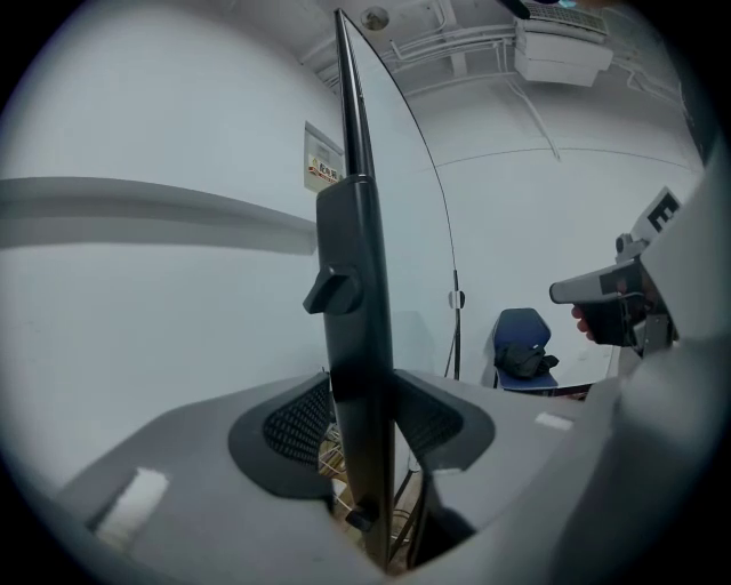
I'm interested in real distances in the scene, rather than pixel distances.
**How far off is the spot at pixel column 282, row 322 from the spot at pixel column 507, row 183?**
196.7 cm

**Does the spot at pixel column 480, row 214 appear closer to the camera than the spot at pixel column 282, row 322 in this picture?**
no

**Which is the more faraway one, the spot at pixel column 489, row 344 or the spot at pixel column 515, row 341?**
the spot at pixel column 489, row 344

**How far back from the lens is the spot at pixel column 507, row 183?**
105.6 cm

